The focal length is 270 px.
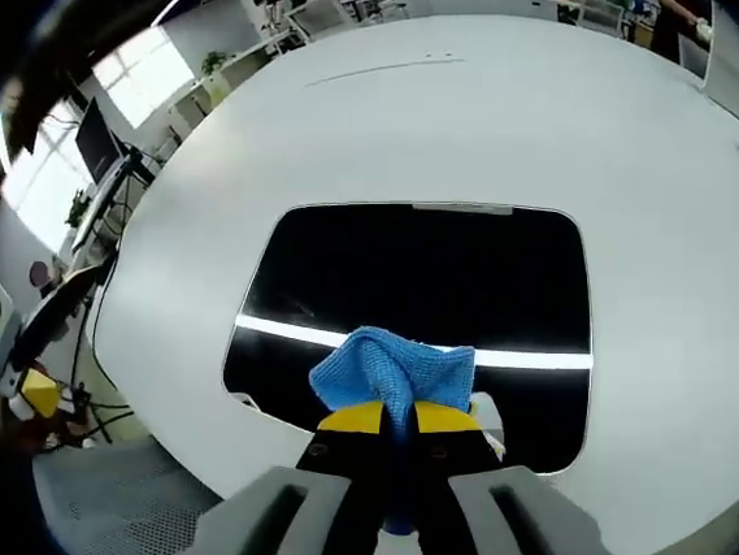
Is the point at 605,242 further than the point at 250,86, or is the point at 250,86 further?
the point at 250,86

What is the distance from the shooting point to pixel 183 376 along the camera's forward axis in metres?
0.19

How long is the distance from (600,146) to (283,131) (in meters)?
0.39

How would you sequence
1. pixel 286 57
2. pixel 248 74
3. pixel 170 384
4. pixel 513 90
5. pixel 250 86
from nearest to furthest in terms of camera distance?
1. pixel 170 384
2. pixel 513 90
3. pixel 250 86
4. pixel 286 57
5. pixel 248 74

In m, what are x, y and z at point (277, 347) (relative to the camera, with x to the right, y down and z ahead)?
(-0.060, 0.045, 0.167)

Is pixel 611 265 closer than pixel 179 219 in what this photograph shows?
Yes

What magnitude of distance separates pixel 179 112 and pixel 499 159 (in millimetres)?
5031

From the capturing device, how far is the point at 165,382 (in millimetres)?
194

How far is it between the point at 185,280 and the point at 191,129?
481.9 centimetres

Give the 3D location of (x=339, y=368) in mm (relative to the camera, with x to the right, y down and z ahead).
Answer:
(-14, 41, 119)

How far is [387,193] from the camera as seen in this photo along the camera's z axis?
207 mm

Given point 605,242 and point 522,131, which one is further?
point 522,131

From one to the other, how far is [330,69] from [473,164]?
0.47 meters

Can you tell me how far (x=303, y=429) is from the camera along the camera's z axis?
5.39 inches

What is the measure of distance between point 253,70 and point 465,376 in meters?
4.43

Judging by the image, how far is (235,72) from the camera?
2640 mm

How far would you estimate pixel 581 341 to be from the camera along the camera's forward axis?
0.356 ft

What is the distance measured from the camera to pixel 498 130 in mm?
211

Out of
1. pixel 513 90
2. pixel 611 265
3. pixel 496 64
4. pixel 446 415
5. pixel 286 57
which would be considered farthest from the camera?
pixel 286 57

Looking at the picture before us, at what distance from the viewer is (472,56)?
0.33 meters

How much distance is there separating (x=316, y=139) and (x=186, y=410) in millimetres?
311

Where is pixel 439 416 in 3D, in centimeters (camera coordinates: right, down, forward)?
(2.6, 5.2, 9.1)

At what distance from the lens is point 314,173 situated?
9.98 inches
